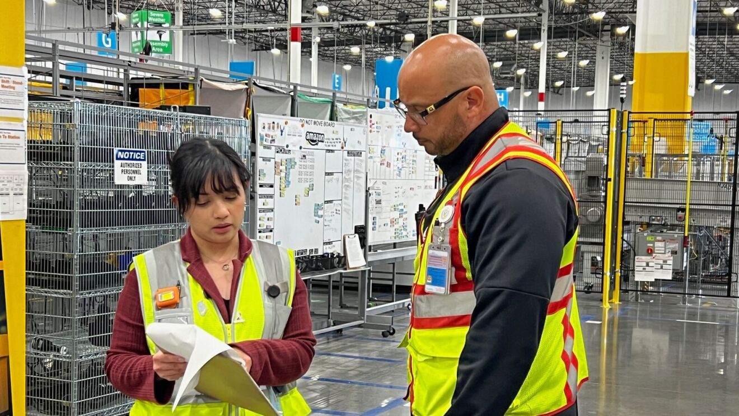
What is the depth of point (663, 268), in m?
9.523
